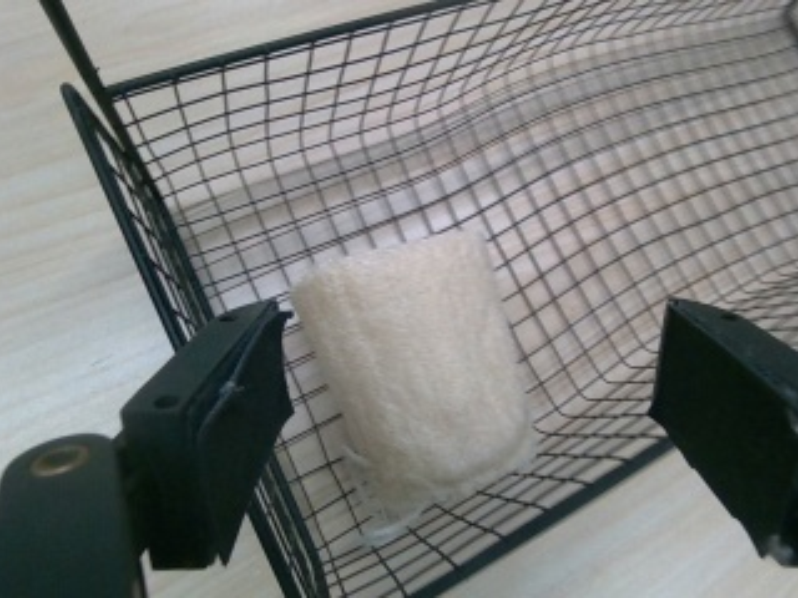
How broad is the cream sponge seen at (415, 362), in cm? -> 5.6 cm
Depth estimate for the cream sponge seen at (415, 362), please. Report lengths in cm. -> 15.0 cm
